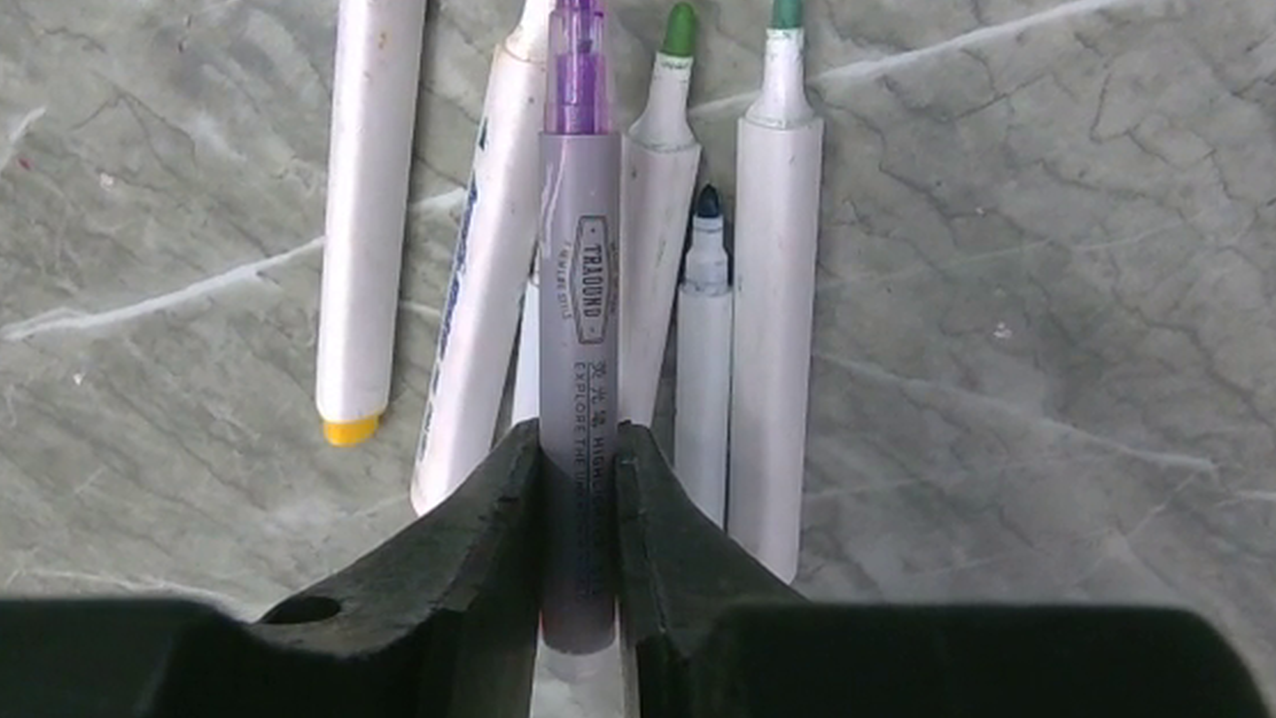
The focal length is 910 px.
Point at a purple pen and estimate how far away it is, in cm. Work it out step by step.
Position in the image: (581, 200)
Edge pixels: (539, 289), (617, 290)
Apparent size = √((617 - 539)² + (290 - 289)²) = 78 px
True size ≈ 1.1 cm
Depth = focal length · true size / apparent size = 910 · 1.1 / 78 = 12.8 cm
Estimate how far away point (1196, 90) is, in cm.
13.1
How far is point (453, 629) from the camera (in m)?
0.069
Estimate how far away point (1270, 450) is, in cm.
15.4
